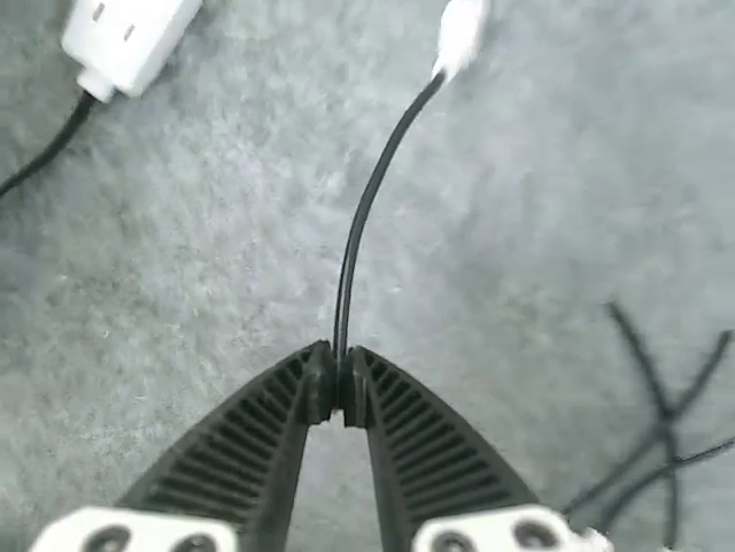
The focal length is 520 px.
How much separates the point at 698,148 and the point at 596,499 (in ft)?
0.586

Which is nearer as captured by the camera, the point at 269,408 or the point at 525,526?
the point at 525,526

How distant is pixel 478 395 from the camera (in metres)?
0.246

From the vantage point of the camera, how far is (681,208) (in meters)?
0.255

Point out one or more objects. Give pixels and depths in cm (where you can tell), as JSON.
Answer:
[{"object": "socket", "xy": [121, 35], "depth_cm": 19.8}, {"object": "white plug", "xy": [461, 35], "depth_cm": 23.3}, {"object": "thin black cord", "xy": [364, 209]}]

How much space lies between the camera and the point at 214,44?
219mm

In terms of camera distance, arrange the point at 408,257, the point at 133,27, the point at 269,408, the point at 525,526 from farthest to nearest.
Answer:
the point at 408,257 → the point at 133,27 → the point at 269,408 → the point at 525,526

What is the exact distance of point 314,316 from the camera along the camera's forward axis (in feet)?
0.761

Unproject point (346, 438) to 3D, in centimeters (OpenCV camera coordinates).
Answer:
(-0.7, 7.7, 23.8)

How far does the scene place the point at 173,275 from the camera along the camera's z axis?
0.728 feet

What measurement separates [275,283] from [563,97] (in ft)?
0.518

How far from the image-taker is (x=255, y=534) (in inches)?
3.00

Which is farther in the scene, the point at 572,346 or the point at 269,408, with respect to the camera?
the point at 572,346

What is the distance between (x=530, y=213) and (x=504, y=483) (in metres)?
0.178

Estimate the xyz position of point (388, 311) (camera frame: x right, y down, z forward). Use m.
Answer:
(0.012, 0.019, 0.237)

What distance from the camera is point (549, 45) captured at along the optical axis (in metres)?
0.240

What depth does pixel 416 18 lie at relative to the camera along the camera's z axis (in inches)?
9.03
